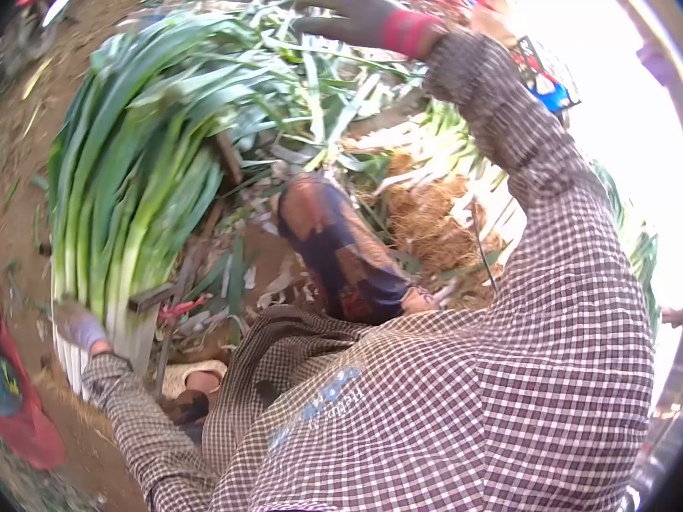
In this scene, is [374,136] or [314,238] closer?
[314,238]

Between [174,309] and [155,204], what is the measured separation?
32.4cm

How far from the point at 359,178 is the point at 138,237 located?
2.065ft

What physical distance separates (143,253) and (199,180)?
6.54 inches

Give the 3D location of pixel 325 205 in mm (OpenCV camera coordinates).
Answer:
(-21, -70, 358)

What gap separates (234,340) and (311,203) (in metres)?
0.600

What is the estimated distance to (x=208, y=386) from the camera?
61.7cm

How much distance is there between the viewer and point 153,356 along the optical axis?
665 mm

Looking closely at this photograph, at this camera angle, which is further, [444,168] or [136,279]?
[444,168]

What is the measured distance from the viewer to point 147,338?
1.532 ft

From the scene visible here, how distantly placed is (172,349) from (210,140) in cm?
61.1

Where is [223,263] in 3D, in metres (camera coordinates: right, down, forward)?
(-0.353, 0.023, 0.731)

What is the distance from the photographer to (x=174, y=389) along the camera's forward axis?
1.995 ft

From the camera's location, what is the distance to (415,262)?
0.884 metres

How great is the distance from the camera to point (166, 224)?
1.199 feet

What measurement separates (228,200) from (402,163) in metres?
0.542

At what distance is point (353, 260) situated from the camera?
1.243 ft

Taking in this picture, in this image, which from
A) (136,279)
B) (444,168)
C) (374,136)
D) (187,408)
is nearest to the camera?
(136,279)

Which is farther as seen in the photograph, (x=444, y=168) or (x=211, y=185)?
(x=444, y=168)

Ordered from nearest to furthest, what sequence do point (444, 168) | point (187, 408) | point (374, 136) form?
point (187, 408) < point (444, 168) < point (374, 136)

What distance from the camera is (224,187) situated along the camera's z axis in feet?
2.289

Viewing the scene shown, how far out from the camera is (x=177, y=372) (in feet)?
2.074

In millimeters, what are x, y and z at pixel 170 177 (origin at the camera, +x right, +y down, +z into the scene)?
(-243, -114, 304)
